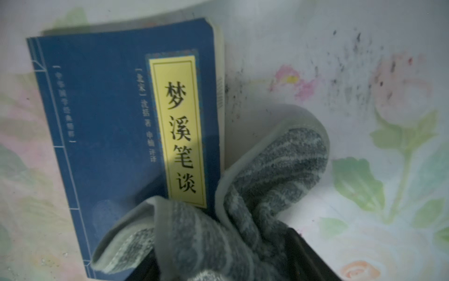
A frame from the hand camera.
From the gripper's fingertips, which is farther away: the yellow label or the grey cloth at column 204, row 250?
The yellow label.
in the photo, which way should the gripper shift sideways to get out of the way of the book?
Right.
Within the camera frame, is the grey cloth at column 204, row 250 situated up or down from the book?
Down.
